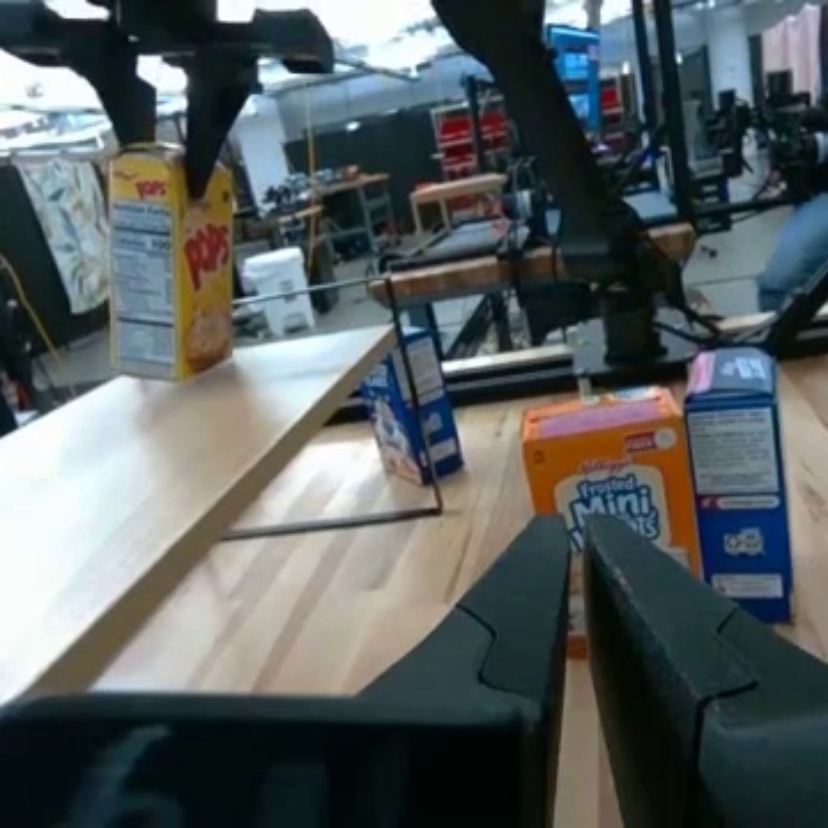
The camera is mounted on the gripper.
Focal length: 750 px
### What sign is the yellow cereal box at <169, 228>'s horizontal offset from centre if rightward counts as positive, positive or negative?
negative

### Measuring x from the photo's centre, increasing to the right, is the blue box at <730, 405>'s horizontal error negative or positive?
positive

